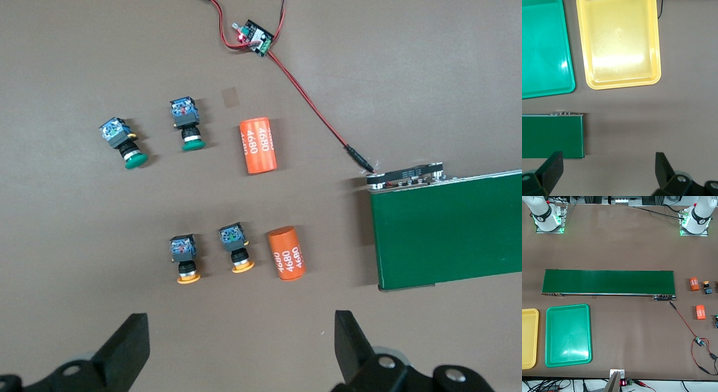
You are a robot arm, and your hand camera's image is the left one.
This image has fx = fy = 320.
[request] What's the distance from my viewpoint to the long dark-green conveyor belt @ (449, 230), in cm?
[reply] 45.6 cm
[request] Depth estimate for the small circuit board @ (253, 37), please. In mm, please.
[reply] 481 mm
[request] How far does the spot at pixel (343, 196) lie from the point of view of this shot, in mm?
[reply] 526 mm
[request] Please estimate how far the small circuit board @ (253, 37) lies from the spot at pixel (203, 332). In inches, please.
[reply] 20.1 in
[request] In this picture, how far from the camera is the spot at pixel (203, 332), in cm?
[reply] 57.7 cm
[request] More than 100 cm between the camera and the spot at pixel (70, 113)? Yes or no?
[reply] no
